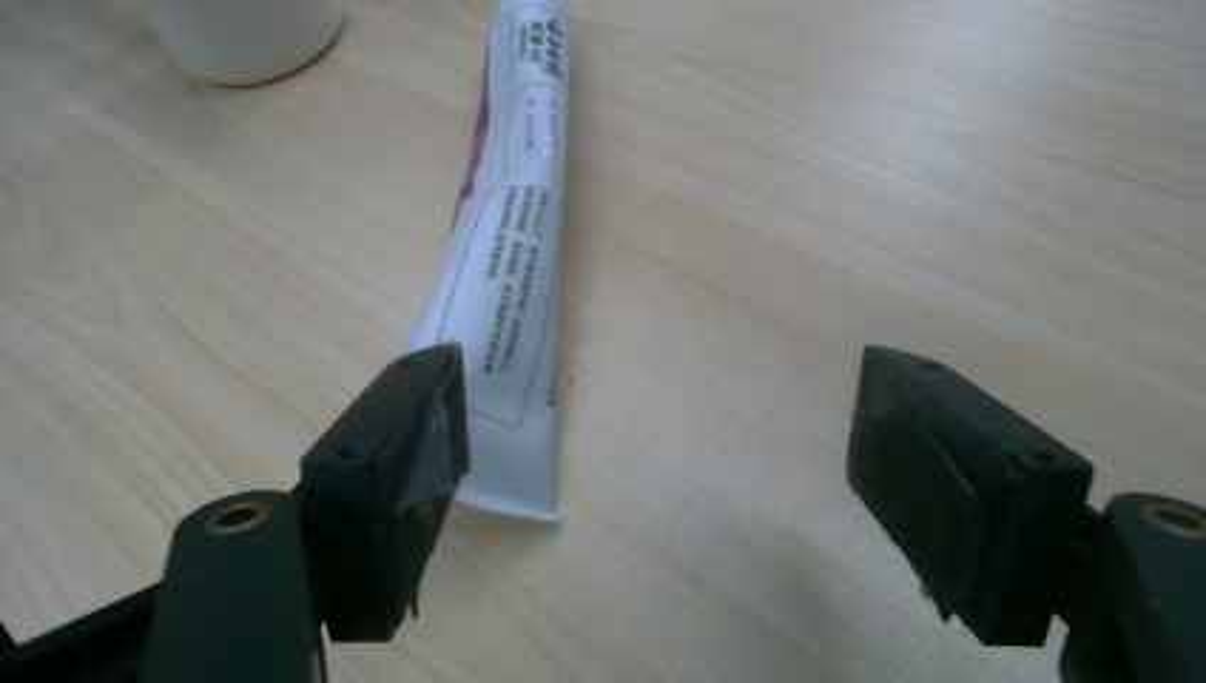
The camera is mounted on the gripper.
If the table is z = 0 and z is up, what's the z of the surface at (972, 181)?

0.0 cm

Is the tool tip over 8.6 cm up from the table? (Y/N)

N

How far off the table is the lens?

13.9 cm

